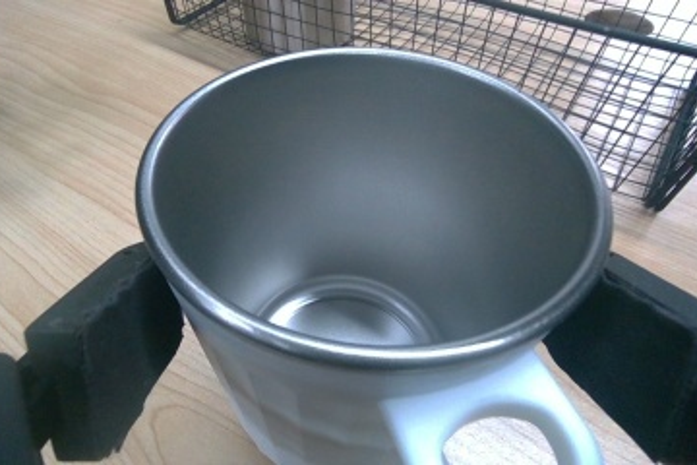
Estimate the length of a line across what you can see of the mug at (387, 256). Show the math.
Actual span ≈ 6.9 cm
Endpoints: (153, 256), (605, 256)
Apparent span = 605 − 153 = 452 px
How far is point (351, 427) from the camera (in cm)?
6.5
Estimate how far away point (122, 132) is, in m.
0.273
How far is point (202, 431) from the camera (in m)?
0.158
